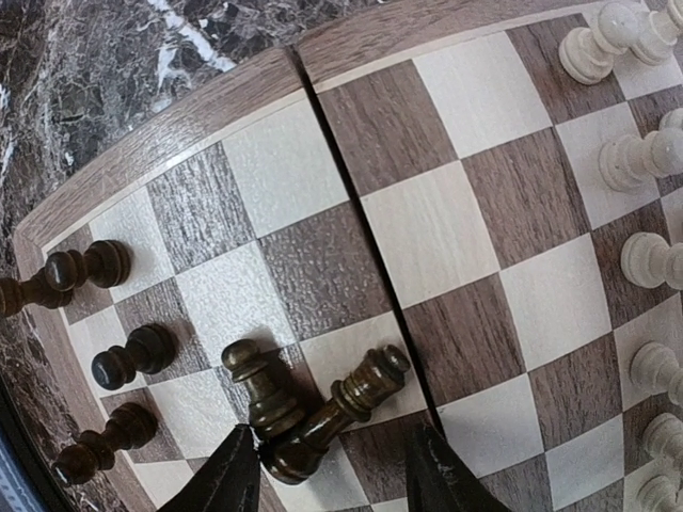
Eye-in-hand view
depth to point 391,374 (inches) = 3.4
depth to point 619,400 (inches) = 3.3
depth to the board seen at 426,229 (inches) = 3.6
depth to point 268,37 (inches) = 4.7
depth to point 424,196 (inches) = 3.6
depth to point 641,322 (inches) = 3.2
